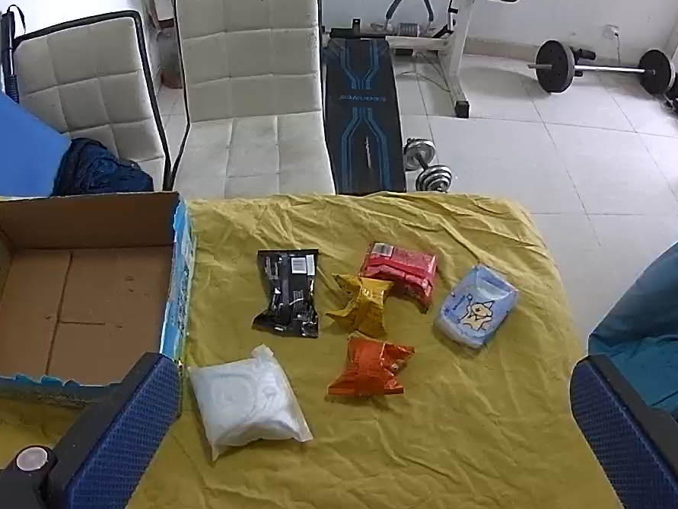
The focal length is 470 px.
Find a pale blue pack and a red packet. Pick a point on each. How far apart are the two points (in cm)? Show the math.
Pale blue pack: pixel (475, 308), depth ~ 57.0 cm
Red packet: pixel (402, 271), depth ~ 60.1 cm
Difference in the image plane ~ 10.1 cm
Depth difference = 60.1 - 57.0 = 3.1 cm
Distance = sqrt(difference in the image plane**2 + depth difference**2) = sqrt(10.1**2 + 3.1**2) = 10.6 cm
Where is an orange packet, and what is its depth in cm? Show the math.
Position in the image: (371, 366)
Edge pixels: (364, 397), (379, 340)
Size in the image = sqrt((379 - 364)**2 + (397 - 340)**2) = 59 px
Actual size ~ 6.7 cm
Distance from the camera = focal length * actual size / size in the image = 470 * 6.7 / 59 = 53.4 cm
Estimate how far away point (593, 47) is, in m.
2.413
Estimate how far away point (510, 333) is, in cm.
57.3
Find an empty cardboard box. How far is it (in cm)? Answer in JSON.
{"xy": [67, 292], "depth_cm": 54.6}
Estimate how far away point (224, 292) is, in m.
0.585
